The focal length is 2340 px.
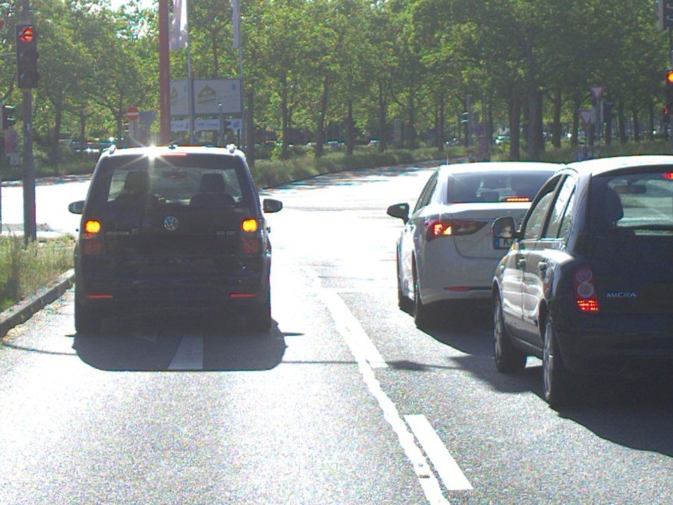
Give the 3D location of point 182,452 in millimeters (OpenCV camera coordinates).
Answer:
(-800, 1034, 12125)

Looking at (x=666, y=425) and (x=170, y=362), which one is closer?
(x=666, y=425)

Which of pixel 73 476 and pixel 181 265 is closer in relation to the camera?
pixel 73 476

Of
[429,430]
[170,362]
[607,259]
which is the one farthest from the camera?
[170,362]

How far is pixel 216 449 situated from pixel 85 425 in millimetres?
1442

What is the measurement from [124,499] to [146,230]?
9434 mm

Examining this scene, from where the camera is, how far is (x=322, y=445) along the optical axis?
12499mm

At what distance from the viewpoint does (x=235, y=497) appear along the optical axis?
10580 millimetres

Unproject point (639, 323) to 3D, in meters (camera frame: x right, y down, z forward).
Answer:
(1.77, 0.41, 13.79)

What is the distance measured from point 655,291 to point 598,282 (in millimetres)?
381

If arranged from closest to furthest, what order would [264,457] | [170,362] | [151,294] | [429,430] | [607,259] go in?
1. [264,457]
2. [429,430]
3. [607,259]
4. [170,362]
5. [151,294]

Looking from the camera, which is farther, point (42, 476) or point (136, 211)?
point (136, 211)

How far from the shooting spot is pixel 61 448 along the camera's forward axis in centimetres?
1236

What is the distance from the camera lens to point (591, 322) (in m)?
13.9

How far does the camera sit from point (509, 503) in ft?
34.2

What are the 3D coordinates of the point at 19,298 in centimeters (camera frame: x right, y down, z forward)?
(-302, 44, 2220)

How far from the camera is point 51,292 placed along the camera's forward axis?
76.5 feet

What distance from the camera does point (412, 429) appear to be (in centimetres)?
1323

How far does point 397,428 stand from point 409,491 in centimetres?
243

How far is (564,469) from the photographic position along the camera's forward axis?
11.6 m

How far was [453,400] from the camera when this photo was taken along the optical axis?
1469 cm

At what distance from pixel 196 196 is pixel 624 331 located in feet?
22.2

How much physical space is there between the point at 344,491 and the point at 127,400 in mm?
4092
